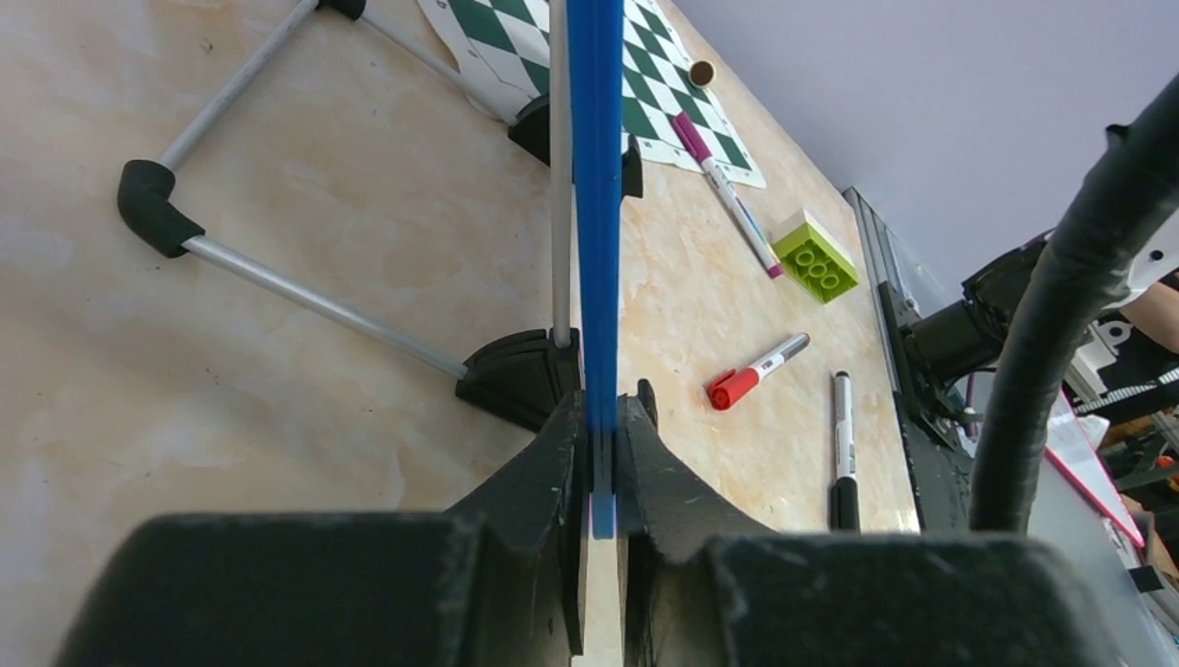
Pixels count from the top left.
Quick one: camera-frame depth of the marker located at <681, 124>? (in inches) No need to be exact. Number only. 18
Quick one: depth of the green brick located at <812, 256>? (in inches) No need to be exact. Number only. 18
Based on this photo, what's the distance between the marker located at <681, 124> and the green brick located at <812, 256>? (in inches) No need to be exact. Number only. 6
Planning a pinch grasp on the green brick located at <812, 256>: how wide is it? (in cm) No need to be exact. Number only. 4
